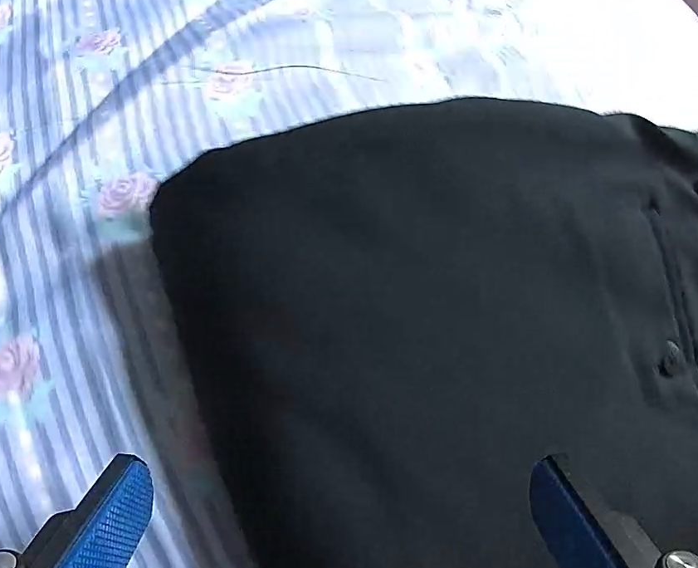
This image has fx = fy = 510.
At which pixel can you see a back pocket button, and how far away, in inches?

(670,358), 7 in

